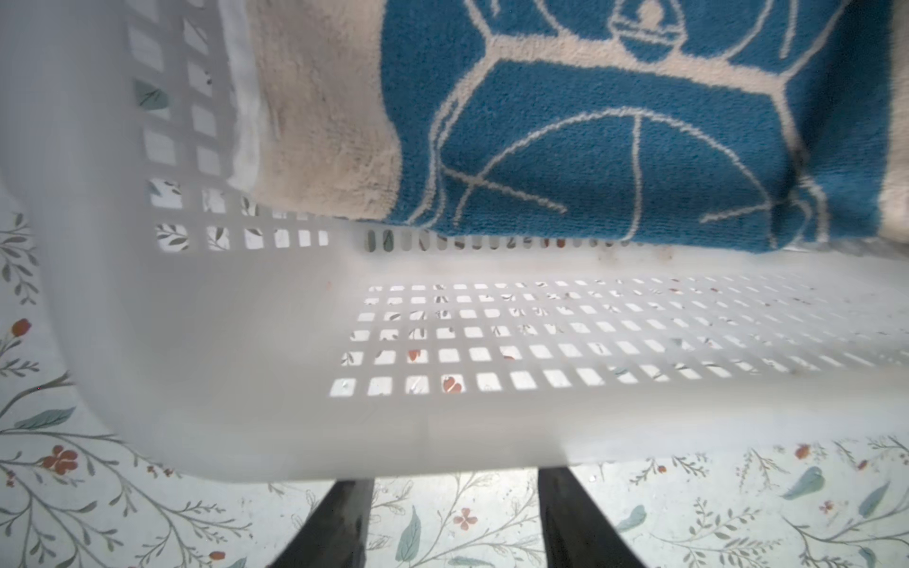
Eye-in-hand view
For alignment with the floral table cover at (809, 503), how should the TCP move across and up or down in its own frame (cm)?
The gripper should go 25.3 cm to the right and 14.3 cm down.
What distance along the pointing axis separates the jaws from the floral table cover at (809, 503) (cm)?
7.2 cm from the fingertips.
